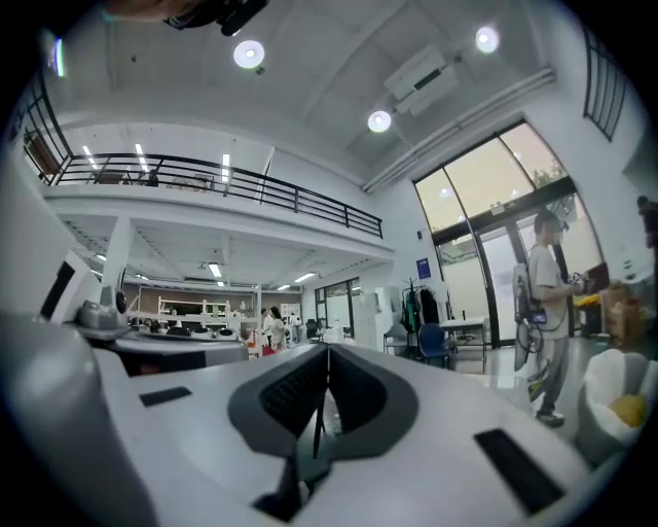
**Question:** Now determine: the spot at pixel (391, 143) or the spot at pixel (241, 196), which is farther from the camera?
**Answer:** the spot at pixel (391, 143)

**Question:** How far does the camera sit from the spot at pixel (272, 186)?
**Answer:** 9.1 ft

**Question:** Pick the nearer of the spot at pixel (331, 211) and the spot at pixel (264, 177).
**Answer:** the spot at pixel (264, 177)

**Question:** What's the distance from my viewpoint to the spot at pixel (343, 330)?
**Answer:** 18.4 ft

